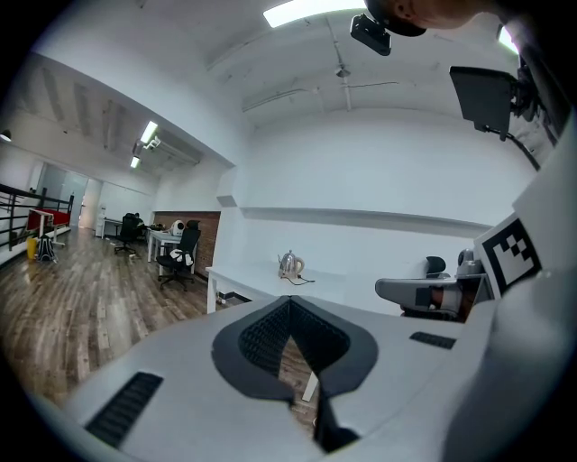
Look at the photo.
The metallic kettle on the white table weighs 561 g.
What's the distance from my viewpoint to the point at column 222, row 260, in m? Tell me briefly.
Answer:
2.00 m or so.
The point at column 279, row 114: less than 1 m from camera?
Answer:
nope
What's the depth of the kettle near column 290, row 263 in this frame, in m? Tell me briefly.
Answer:
Somewhere near 1.13 m.
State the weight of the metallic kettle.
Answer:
561 g
Okay, the point at column 343, row 281 versus the point at column 216, row 258: which one's closer to the camera? Tell me briefly.
Answer:
The point at column 343, row 281 is nearer the lens.
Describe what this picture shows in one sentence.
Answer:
A wide-angle view past a gripper's dark jaws shows a bright white-walled room with a wood-look floor, a metallic kettle on a white table, and office chairs and desks in the background.
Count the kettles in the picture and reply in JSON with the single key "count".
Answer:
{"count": 1}
